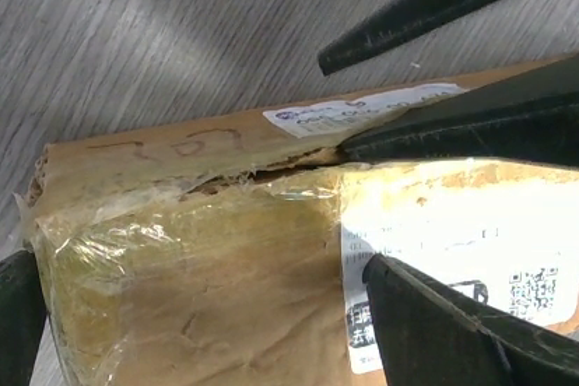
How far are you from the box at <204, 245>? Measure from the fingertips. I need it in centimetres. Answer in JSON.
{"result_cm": 2.1}
